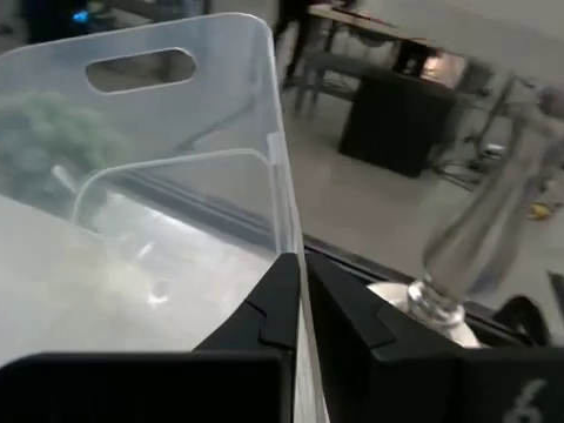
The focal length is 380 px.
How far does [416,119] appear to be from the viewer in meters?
2.569

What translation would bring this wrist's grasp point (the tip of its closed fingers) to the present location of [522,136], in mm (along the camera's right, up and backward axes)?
(137, 64, -124)

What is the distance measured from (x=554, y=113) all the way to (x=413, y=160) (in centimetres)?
261.9

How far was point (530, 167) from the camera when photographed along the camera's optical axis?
0.240m

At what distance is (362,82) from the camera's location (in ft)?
8.432

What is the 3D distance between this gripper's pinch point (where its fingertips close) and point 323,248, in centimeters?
35.5

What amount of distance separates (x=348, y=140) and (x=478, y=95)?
3.520ft

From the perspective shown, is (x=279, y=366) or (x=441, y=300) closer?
(x=279, y=366)

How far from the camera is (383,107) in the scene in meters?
2.603

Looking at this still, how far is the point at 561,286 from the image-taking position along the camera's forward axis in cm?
205.2

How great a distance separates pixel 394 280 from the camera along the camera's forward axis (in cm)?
42.9

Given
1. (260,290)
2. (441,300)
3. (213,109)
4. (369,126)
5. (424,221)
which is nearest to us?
(260,290)

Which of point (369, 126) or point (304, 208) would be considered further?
point (369, 126)

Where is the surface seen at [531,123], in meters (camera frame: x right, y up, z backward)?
(0.148, 0.052, -0.230)

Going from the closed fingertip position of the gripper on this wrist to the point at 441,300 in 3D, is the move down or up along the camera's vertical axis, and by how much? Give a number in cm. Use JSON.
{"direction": "down", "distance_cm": 5.1}

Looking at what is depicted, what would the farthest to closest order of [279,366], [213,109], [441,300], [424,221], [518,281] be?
1. [424,221]
2. [518,281]
3. [441,300]
4. [213,109]
5. [279,366]

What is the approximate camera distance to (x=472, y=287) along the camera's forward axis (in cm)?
27.8

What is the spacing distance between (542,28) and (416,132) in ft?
8.691

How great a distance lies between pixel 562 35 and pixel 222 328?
0.478 feet

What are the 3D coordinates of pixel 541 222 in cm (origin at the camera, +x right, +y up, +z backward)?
(173.1, -7.4, -258.6)

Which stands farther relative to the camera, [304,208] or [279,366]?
[304,208]

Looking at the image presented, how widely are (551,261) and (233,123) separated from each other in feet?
8.444

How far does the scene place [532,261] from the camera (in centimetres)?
219.7

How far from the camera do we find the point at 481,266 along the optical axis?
0.889ft

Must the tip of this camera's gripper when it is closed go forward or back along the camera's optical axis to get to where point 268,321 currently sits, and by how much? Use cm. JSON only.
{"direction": "back", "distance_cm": 4.1}

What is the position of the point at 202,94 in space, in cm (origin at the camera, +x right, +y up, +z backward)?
(-4.8, 7.0, -22.9)

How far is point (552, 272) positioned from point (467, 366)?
2.603 m
